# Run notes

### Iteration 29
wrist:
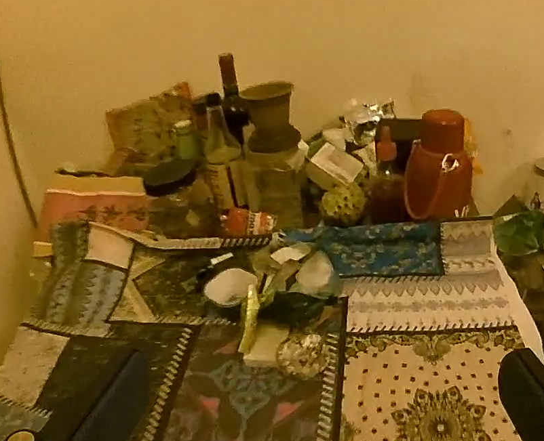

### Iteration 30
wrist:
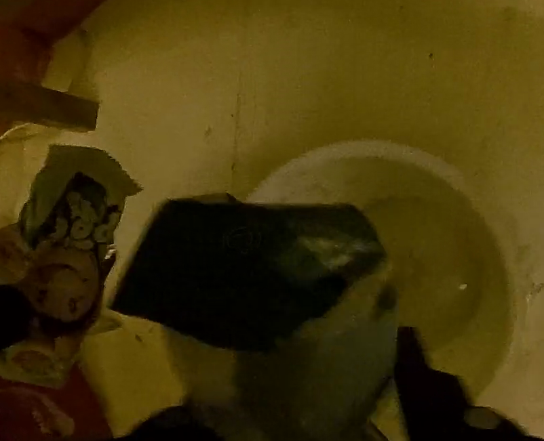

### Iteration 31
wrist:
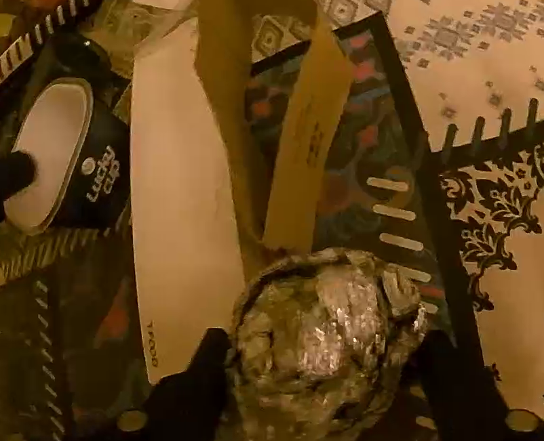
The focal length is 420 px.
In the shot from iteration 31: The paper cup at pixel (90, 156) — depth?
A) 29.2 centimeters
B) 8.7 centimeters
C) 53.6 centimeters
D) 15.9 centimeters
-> D)
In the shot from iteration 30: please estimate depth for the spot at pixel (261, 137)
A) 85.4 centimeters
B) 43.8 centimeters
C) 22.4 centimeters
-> B)
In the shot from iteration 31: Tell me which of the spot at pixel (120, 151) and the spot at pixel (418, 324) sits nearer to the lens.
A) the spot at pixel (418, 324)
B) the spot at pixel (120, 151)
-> A)
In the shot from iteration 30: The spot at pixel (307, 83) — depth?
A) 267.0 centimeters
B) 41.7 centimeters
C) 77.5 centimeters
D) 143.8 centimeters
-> B)
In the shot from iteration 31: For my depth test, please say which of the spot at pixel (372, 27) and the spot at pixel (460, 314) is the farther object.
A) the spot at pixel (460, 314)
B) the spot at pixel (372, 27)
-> B)
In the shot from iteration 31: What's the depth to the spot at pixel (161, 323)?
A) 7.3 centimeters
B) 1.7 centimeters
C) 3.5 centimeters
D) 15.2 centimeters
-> D)
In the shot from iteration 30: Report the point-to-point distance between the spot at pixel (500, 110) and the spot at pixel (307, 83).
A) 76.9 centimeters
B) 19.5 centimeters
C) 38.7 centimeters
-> B)
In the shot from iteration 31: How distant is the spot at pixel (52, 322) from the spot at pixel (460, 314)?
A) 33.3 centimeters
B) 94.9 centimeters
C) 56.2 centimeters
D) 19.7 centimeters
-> D)
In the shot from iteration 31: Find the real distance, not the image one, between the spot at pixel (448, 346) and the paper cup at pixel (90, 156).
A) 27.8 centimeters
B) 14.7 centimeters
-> B)
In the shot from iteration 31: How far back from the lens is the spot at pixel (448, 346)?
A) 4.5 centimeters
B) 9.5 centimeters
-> B)
